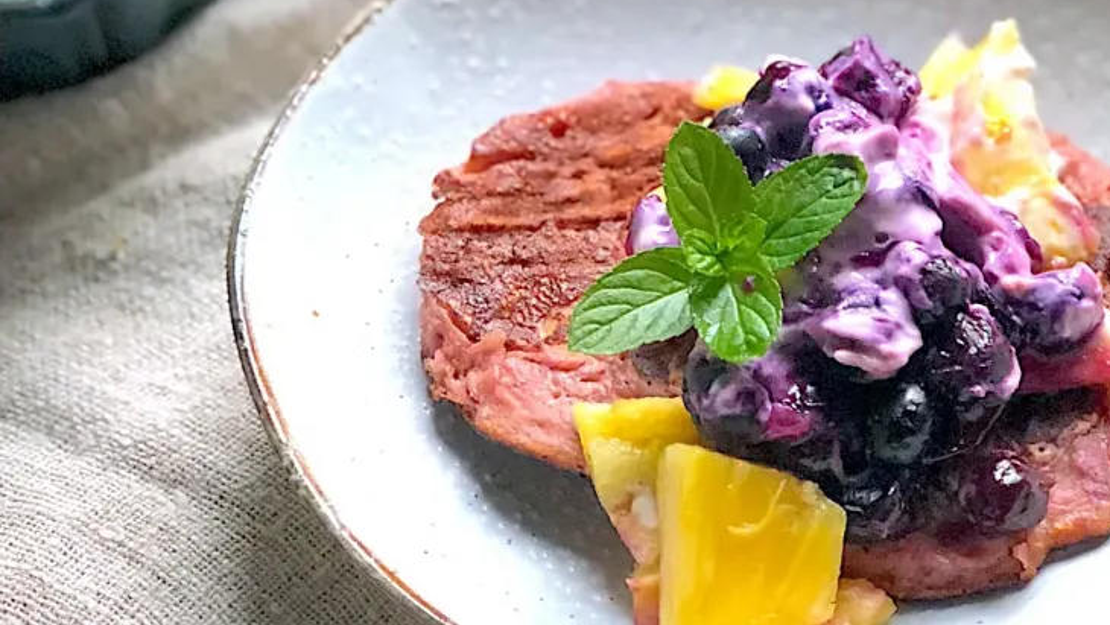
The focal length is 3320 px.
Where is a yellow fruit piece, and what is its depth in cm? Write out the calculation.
Position in the image: (1007, 139)
Endpoints: (957, 38), (1071, 263)
Size in the image = √((1071 - 957)² + (263 - 38)²) = 252 px
Physical size ≈ 4.4 cm
Distance from the camera = focal length × physical size / size in the image = 3320 × 4.4 / 252 = 58.0 cm
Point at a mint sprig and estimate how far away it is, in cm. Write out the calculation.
Position in the image: (716, 250)
Endpoints: (577, 352), (846, 157)
Size in the image = √((846 - 577)² + (352 - 157)²) = 332 px
Physical size ≈ 5.4 cm
Distance from the camera = focal length × physical size / size in the image = 3320 × 5.4 / 332 = 54.0 cm
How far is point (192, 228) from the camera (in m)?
0.639
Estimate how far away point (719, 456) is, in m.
0.537
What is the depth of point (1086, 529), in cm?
55.2
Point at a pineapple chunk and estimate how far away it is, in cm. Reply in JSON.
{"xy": [741, 557], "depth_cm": 53.4}
